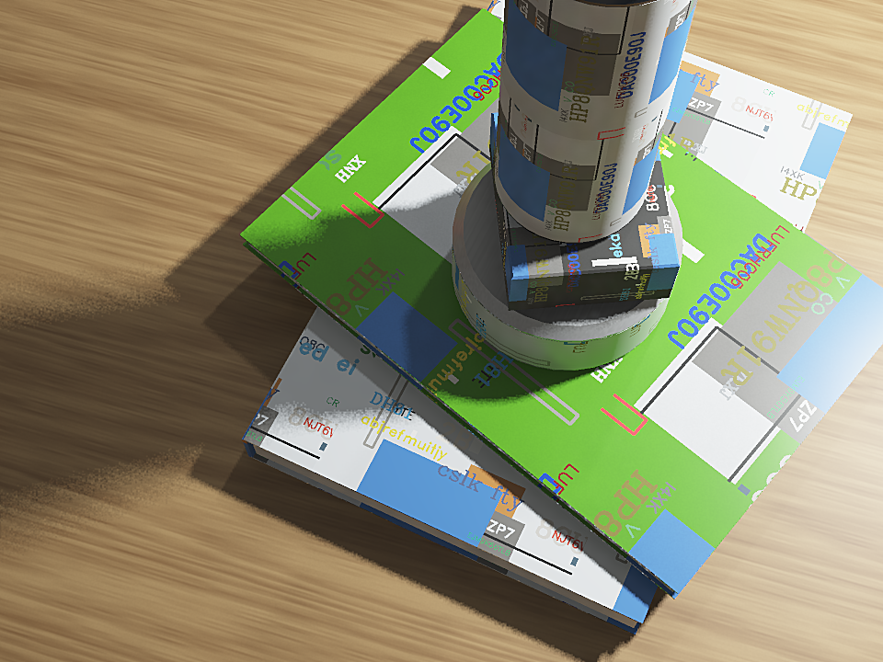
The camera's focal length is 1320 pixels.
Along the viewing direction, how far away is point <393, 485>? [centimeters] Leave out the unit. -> 48.9
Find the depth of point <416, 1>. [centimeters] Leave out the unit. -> 60.8
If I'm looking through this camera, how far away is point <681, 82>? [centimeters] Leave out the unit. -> 56.4
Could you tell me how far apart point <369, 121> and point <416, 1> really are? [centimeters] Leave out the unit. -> 9.2
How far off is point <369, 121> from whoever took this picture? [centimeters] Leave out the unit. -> 54.5
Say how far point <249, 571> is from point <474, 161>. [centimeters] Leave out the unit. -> 18.5
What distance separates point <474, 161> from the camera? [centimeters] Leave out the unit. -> 53.7
